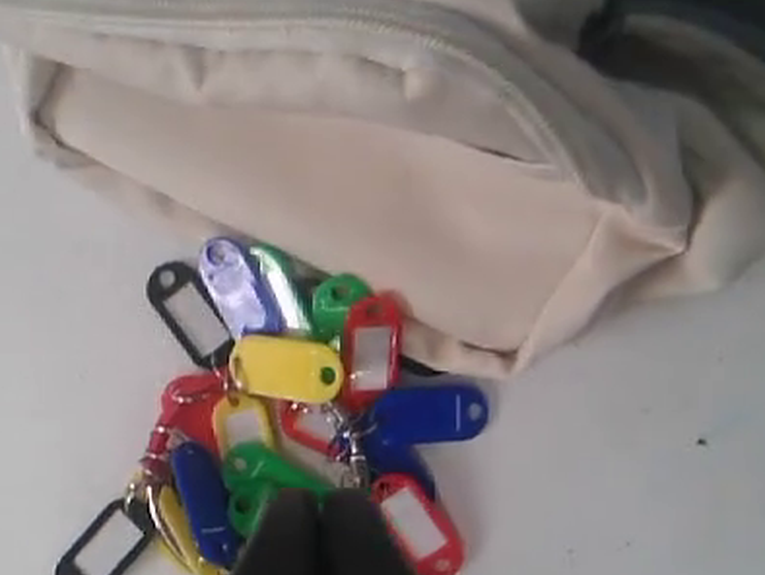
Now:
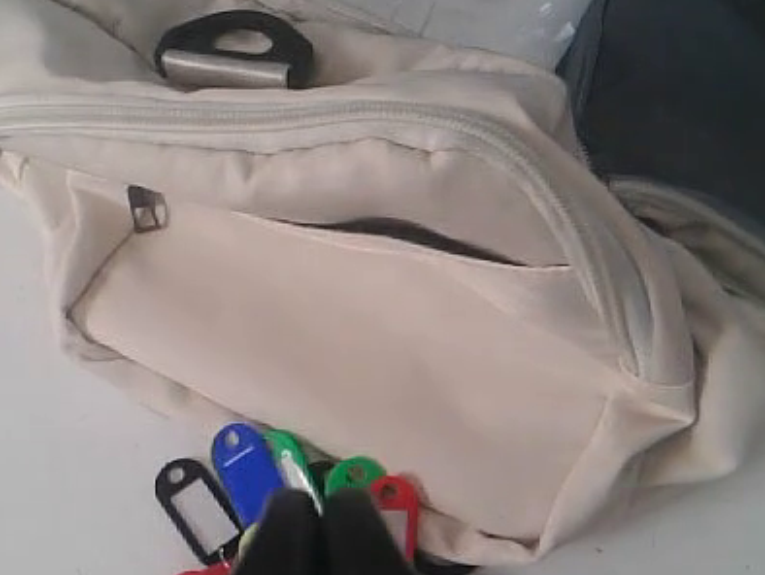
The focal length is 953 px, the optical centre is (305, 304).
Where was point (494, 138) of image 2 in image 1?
[477, 57]
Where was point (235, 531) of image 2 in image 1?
[226, 336]
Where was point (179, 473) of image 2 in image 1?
[169, 276]
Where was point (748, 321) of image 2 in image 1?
[759, 153]
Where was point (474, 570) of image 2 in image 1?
[455, 374]
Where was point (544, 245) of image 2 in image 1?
[532, 154]
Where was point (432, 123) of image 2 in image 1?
[407, 39]
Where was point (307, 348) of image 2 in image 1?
[291, 159]
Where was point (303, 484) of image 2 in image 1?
[289, 300]
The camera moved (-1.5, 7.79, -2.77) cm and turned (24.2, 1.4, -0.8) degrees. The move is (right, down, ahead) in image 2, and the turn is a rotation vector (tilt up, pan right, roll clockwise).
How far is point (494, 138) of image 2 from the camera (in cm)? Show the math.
In image 1: (477, 57)
Lens distortion: small
Without the rotation = (477, 57) rotated by (-24.2, -1.4, 0.8) degrees = (450, 469)
Shift in y = 469 − 138 = 331 px
Pixels from centre = 469 − 304 = 165 px
Depth = (focal length × move down − pixels from centre × move ahead) ÷ shift = (953 × 7.79 − 165 × (-2.77)) ÷ 331 = (7423.87 − (-457.05)) ÷ 331 = 7880.92 ÷ 331 = 23.8 cm
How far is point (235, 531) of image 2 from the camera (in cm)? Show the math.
In image 1: (226, 336)
Lens distortion: small
Without the rotation = (226, 336) rotated by (-24.2, -1.4, 0.8) degrees = (188, 771)
Shift in y = 771 − 531 = 240 px
Pixels from centre = 771 − 304 = 467 px
Depth = (focal length × move down − pixels from centre × move ahead) ÷ shift = (953 × 7.79 − 467 × (-2.77)) ÷ 240 = (7423.87 − (-1293.59)) ÷ 240 = 8717.46 ÷ 240 = 36.3 cm
